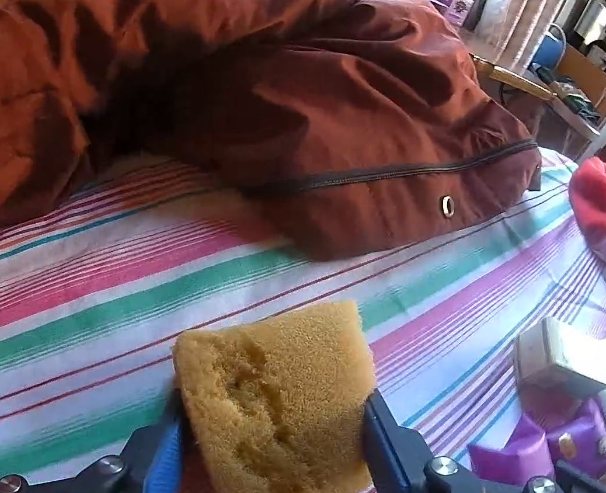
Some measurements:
front-most of the yellow sponge @ x=284, y=359, the crumpled rust-brown jacket @ x=225, y=96 = yellow sponge
greater camera distance (the spot at pixel x=60, y=336, the spot at pixel x=348, y=161) = spot at pixel x=348, y=161
viewer distance to the striped cloth @ x=79, y=330 (inches) = 4.7
the spot at pixel x=522, y=275 distance from viewpoint (inches) = 8.8
the spot at pixel x=366, y=128 depth (inches) = 7.2
